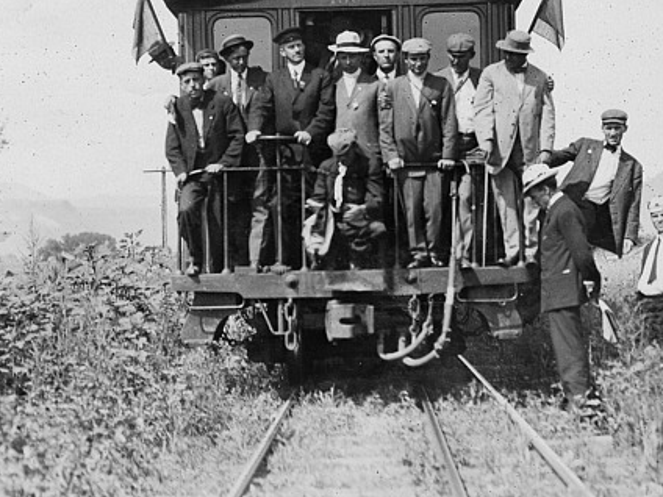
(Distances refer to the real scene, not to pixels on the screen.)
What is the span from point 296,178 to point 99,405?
7.04 ft

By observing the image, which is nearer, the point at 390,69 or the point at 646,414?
the point at 646,414

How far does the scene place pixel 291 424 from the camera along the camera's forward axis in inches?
253

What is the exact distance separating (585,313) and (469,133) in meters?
2.72

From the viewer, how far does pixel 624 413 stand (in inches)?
225

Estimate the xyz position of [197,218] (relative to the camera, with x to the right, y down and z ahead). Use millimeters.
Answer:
(-946, -216, 6759)

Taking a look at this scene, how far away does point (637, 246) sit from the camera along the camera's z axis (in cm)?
704

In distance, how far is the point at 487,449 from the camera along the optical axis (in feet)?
18.4

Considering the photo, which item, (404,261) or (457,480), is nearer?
(457,480)

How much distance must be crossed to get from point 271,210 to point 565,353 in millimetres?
2322

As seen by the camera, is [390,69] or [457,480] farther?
[390,69]

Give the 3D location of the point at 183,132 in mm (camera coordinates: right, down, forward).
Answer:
(-1032, -817, 6688)

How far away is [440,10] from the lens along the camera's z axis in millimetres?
7275

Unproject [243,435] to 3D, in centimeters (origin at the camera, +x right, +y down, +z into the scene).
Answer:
(-57, 121, 611)

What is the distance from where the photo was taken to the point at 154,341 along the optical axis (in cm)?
774

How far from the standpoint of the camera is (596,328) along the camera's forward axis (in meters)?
7.93

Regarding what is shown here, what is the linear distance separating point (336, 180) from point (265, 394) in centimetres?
188

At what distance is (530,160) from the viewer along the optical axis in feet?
21.6

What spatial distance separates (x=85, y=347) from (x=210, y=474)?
1.87m

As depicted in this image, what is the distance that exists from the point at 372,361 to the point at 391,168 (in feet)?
7.51

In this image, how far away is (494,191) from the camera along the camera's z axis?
6617mm
